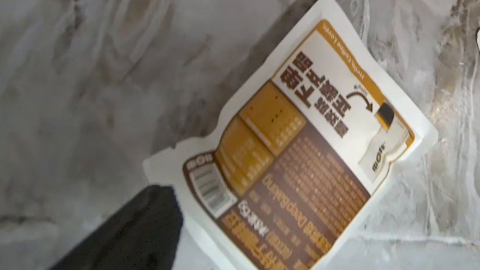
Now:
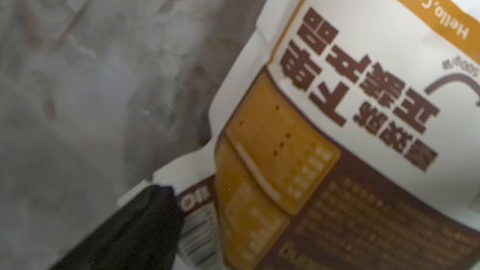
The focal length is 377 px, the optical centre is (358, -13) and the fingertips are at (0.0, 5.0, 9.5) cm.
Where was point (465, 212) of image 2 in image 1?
[356, 166]
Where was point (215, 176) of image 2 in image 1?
[218, 148]
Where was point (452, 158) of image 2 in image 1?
[354, 132]
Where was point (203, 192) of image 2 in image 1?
[207, 157]
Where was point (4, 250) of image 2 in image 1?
[68, 212]
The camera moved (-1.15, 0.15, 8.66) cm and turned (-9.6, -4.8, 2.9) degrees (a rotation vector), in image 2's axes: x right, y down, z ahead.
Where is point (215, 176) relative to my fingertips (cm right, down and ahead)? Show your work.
Match in image 1: (218, 148)
Lens distortion: small, but non-square pixels can throw off triangulation
Depth by eye ≈ 10.0 cm
Right of the camera ≈ -3.8 cm
Down from the camera ≈ 4.7 cm
Offset = (right, down, depth) - fingertips = (-3.8, 4.7, 10.0) - (0.0, 5.0, 9.5) = (-3.8, -0.3, 0.5) cm
Would closing now pinch that exact spot? maybe
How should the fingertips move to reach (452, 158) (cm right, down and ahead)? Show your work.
Match in image 1: (354, 132)
Lens distortion: small, but non-square pixels can throw off triangulation
Depth by eye ≈ 8.7 cm
Right of the camera ≈ 2.2 cm
Down from the camera ≈ 3.7 cm
Offset = (right, down, depth) - fingertips = (2.2, 3.7, 8.7) - (0.0, 5.0, 9.5) = (2.2, -1.3, -0.8) cm
Would closing now pinch that exact spot? maybe
